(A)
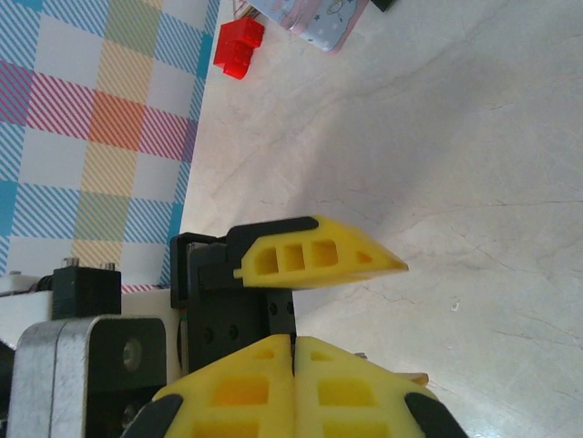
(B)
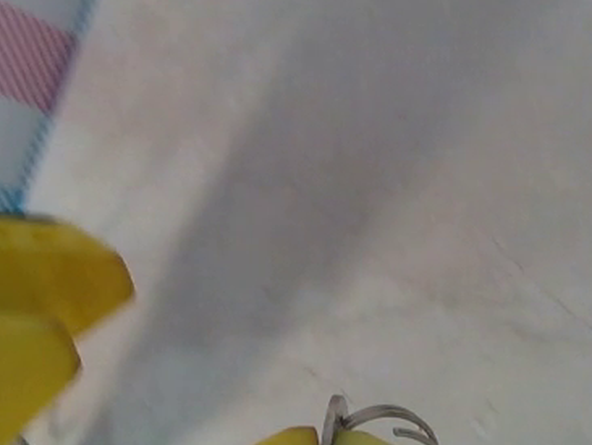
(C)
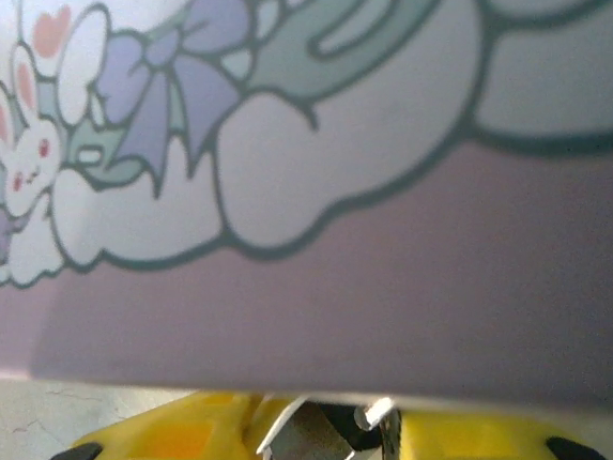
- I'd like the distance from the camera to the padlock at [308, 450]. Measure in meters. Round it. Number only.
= 0.09
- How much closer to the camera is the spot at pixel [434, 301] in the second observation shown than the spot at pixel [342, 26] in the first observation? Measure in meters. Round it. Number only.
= 0.15
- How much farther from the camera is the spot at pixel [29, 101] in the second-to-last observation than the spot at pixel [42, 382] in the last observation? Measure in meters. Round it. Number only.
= 0.47
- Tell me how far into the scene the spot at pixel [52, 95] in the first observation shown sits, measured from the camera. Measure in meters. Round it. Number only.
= 0.57
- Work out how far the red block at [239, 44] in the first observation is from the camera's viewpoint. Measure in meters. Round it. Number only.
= 0.54
